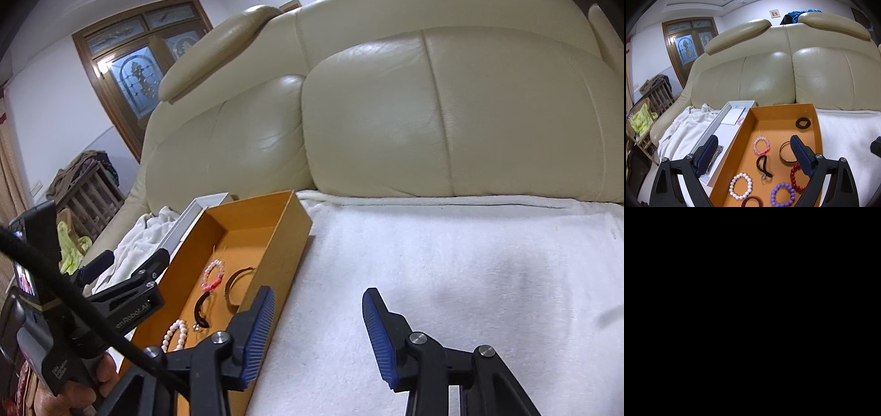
The camera is separated from the orange box at (816, 127) by 20.5 centimetres.
The range from the camera to the white tray at (721, 121) is 40.2 centimetres.
The surface at (790, 102) sits 39.1 centimetres from the camera.
By my estimate, the surface at (787, 54) is 39.6 centimetres from the camera.
In terms of distance to the camera, between the surface at (756, 118) and the surface at (747, 85) the larger belongs to the surface at (747, 85).
The picture puts the surface at (804, 38) at a depth of 35.6 centimetres.
When the surface at (740, 112) and the surface at (738, 146) are compared by distance to the camera, the closer is the surface at (738, 146).
